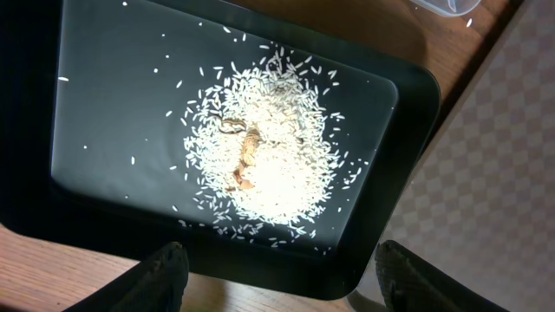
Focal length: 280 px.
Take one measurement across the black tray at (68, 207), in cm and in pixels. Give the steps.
Physical span ~ 27.1 cm
Edges: (13, 94), (405, 180)
Span in pixels = sqrt((405 - 13)**2 + (180 - 94)**2) = 401 px
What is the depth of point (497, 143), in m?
0.231
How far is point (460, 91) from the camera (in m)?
0.218
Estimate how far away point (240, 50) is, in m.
0.201
